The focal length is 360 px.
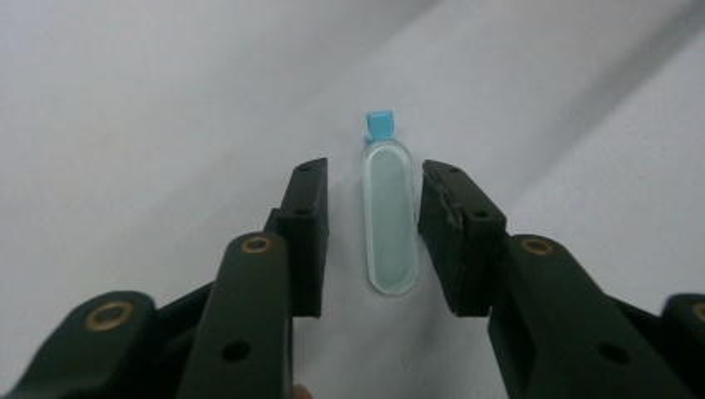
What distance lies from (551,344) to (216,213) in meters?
0.095

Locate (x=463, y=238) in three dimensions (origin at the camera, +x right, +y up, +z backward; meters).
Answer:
(0.022, -0.008, -0.073)

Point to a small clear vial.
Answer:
[388,216]

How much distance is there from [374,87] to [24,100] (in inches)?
4.82

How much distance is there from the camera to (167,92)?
0.409ft

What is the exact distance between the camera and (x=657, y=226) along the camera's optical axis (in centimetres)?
10.8

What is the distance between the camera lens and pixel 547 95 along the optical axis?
0.395ft

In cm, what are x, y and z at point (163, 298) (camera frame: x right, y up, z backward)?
(-5.6, -2.9, -10.6)

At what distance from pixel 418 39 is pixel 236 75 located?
65 millimetres

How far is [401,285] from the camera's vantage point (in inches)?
4.14

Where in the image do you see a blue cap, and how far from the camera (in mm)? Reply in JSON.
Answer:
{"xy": [379, 125], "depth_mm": 107}

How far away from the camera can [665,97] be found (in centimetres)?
11.9

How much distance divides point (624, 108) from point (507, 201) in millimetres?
53

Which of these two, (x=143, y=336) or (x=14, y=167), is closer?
(x=143, y=336)

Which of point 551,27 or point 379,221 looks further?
point 551,27

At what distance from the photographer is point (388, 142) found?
10.9cm

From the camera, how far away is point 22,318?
4.15 inches

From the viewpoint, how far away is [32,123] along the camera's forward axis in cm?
12.3

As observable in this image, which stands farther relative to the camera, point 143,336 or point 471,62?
point 471,62
